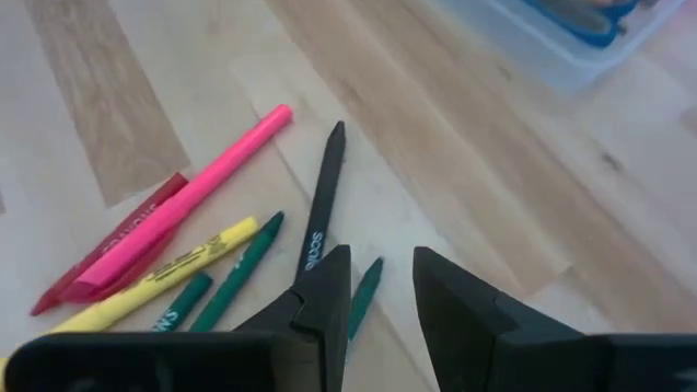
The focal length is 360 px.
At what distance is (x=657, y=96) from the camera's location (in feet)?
0.667

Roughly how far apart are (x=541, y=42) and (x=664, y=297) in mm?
135

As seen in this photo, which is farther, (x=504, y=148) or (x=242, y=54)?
(x=242, y=54)

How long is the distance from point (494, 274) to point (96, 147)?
0.214 meters

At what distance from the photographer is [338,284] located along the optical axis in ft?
0.255

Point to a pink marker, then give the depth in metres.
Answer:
[190,196], 0.170 metres

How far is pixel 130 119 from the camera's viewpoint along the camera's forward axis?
0.197m

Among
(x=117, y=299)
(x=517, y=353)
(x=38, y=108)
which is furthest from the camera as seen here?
(x=38, y=108)

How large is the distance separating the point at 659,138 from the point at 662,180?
2.6cm

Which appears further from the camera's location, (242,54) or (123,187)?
(242,54)

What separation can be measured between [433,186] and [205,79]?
14.5 cm

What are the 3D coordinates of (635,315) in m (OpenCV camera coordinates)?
(0.129, 0.054, 0.157)

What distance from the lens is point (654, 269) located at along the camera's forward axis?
165mm

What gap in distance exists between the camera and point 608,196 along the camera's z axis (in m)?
0.180

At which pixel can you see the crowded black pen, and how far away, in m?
[322, 196], 0.172 m

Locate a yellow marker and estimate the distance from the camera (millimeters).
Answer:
(157, 280), 156 millimeters

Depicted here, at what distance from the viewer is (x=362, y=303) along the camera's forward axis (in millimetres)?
154

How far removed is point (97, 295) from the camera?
0.511 ft

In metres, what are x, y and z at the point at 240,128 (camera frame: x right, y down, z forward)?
(-0.059, -0.037, 0.195)

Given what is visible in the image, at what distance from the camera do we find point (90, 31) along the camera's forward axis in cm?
22.3
